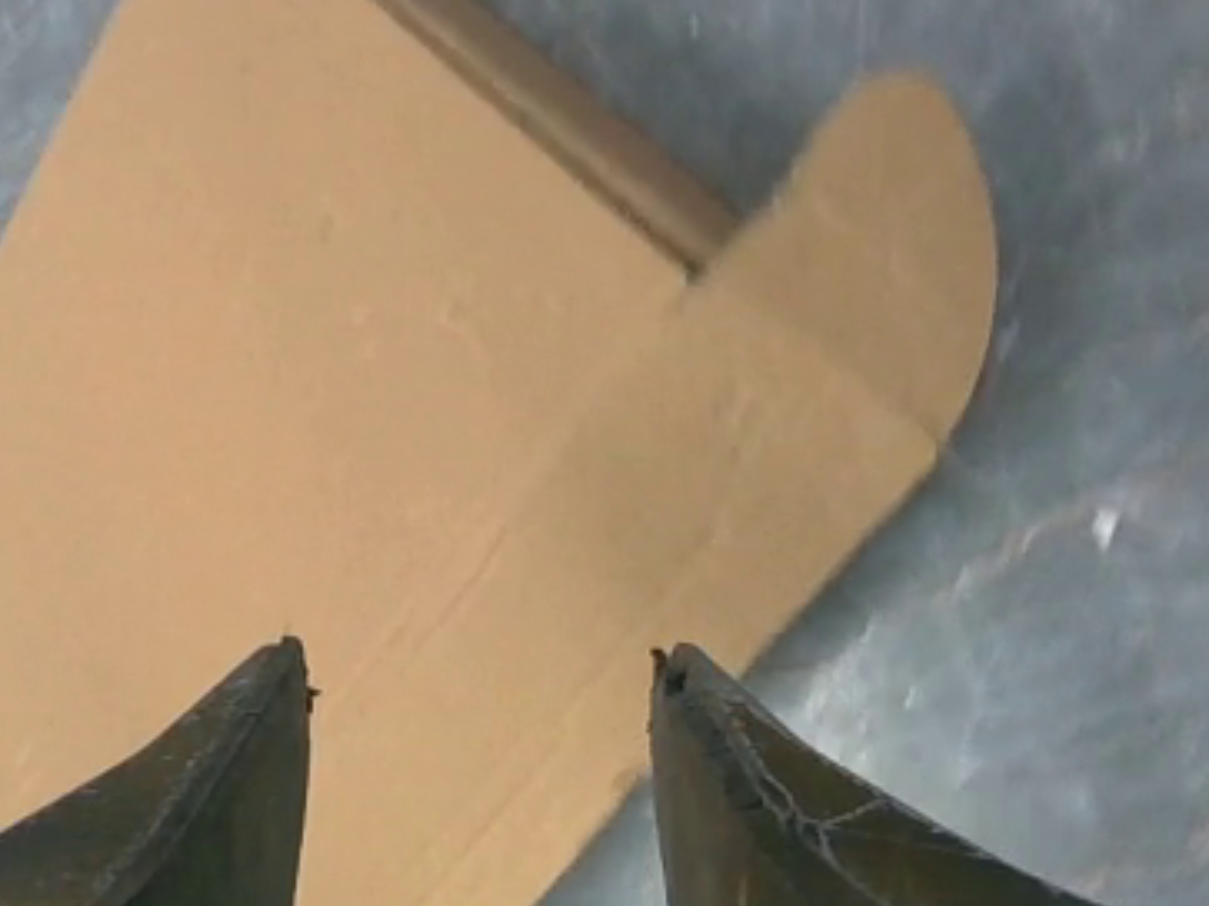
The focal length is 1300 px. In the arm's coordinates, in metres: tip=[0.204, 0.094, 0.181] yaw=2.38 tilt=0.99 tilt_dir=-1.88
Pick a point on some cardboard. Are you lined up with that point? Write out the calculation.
Cardboard: at (354, 344)
Going straight down, the gripper lands at: (906, 578)
Gap right in the picture ≈ -0.106 m
Gap up in the picture ≈ 0.053 m
Picture right, in the arm's axes = (cos(yaw), sin(yaw)) = (cos(2.38), sin(2.38)) = (-0.724, 0.690)
Picture up, in the arm's axes = (-sin(yaw), cos(yaw)) = (-0.690, -0.724)
Move = gap right * picture right + gap up * picture up = -0.106 * (-0.724, 0.690) + 0.053 * (-0.690, -0.724) = (0.040, -0.112) m
Target = tip + move = (0.204, 0.094) + (0.040, -0.112) = (0.244, -0.018) m
Length of the move = sqrt(0.040^2 + (-0.112)^2) = 0.119 m
Lined up (within 0.02 m)? 0.119 >= 0.02, so no
